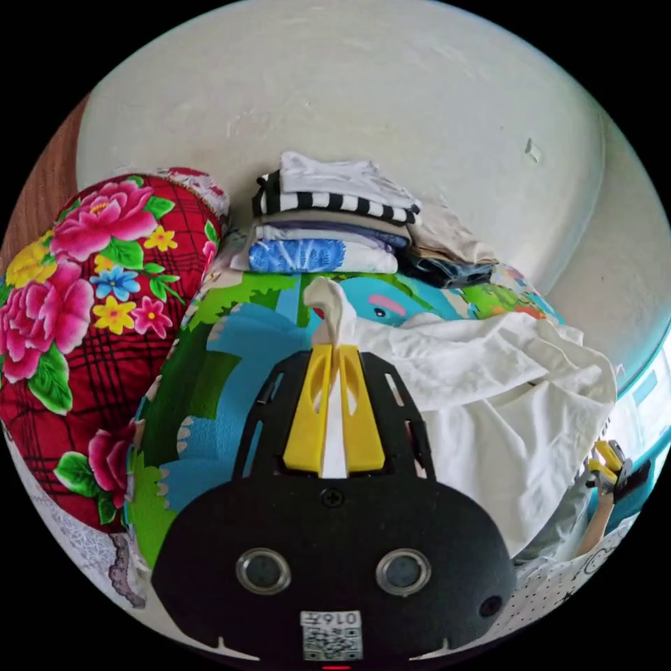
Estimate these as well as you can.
(1) Need the closer of pixel <237, 412> and pixel <276, 267> to the camera.
Solution: Pixel <237, 412>
(2) I'd like the distance from the camera to pixel <352, 221>. Measure in cm.
Solution: 44.1 cm
(3) How far does pixel <188, 432> lie from the point of view of this shot? Measure in cm.
Solution: 21.2 cm
(4) Tell me if pixel <439, 280> is nearer to the camera than 30 cm. True or false?
Solution: False
(5) Work out how far pixel <343, 203> is from the camera's viewpoint. Measure in cm.
Solution: 39.4 cm
(6) What's the distance from my viewpoint to pixel <275, 254>? Measure in cm.
Solution: 44.0 cm
